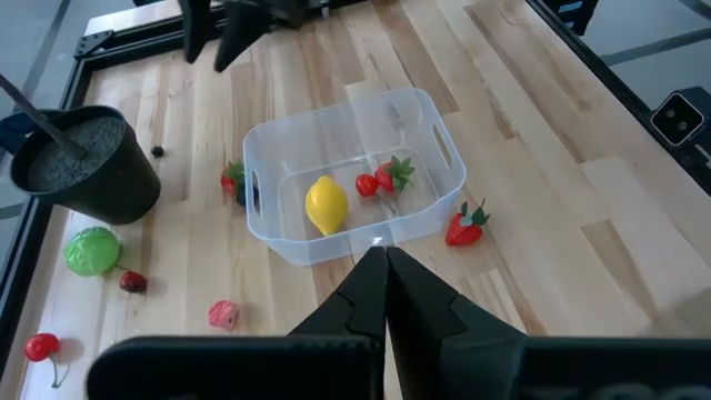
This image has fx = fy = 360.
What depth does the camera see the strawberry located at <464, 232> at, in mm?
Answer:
345
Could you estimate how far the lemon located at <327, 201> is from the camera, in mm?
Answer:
354
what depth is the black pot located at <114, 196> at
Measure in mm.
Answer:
385
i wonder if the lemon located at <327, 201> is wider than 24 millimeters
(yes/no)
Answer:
Yes
